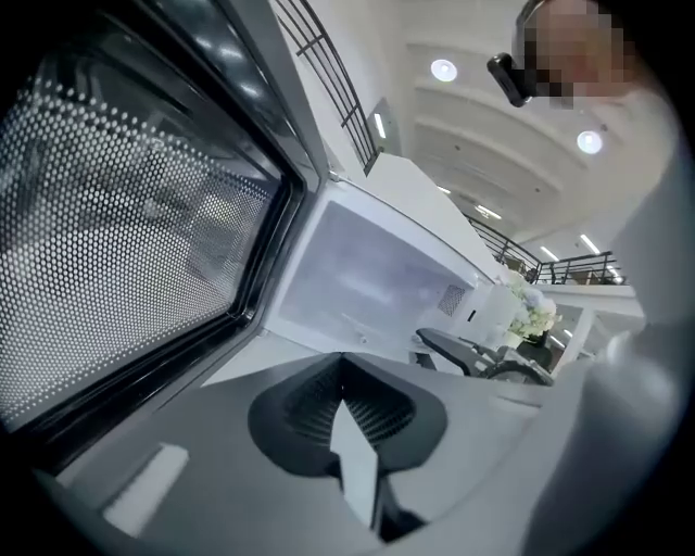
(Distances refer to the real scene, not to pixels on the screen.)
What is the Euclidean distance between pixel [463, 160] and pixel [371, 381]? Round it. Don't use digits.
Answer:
seventeen feet
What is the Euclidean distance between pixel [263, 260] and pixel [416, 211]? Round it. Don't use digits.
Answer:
ten feet
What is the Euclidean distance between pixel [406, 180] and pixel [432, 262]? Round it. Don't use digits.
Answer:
eleven feet
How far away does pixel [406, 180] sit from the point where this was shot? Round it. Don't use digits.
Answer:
nine feet
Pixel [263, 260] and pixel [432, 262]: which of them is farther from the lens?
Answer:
pixel [432, 262]
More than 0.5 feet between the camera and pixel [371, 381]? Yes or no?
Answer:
no
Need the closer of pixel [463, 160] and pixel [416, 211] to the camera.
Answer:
pixel [416, 211]
